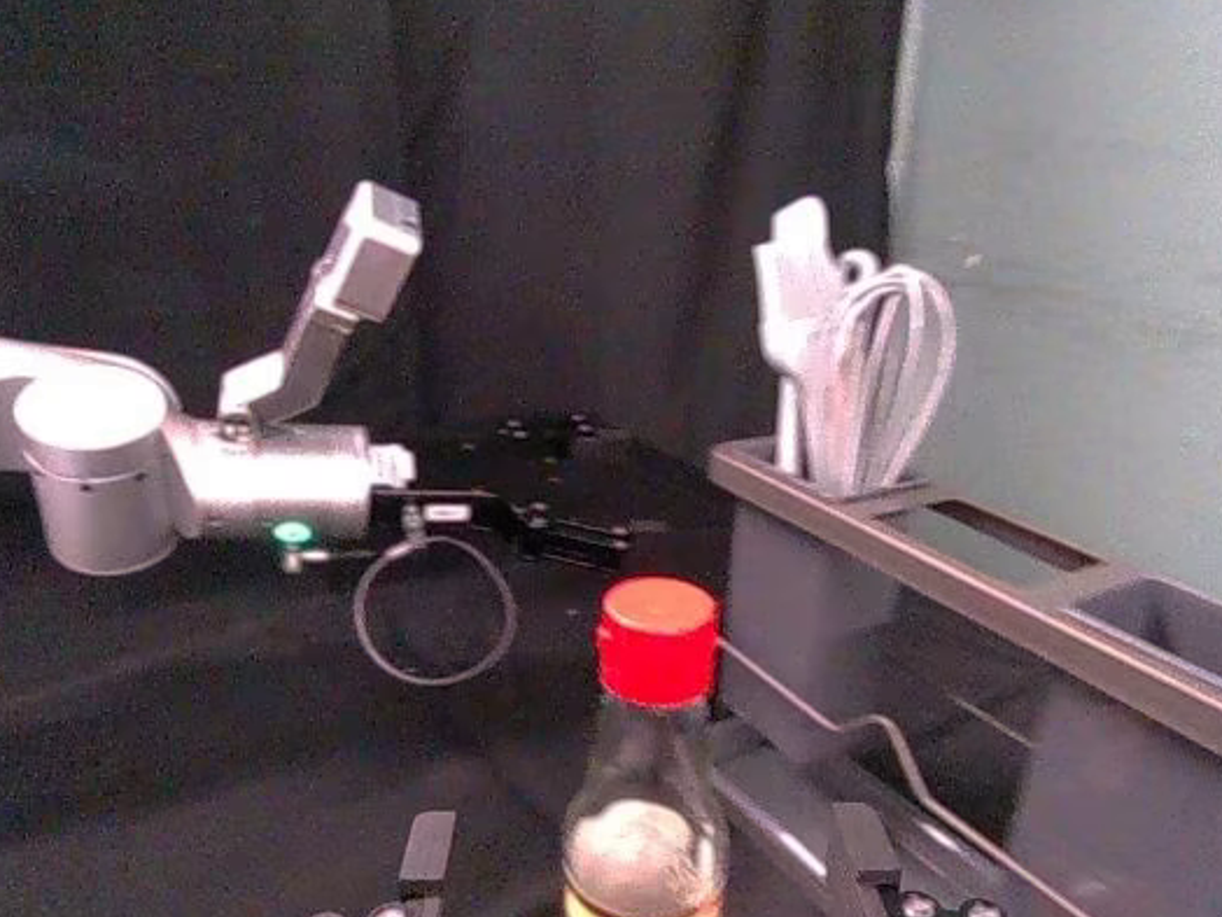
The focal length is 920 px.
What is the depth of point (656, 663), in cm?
22.6
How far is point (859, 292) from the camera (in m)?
0.332
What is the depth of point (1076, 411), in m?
0.830
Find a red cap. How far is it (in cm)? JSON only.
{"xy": [658, 626], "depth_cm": 22.5}
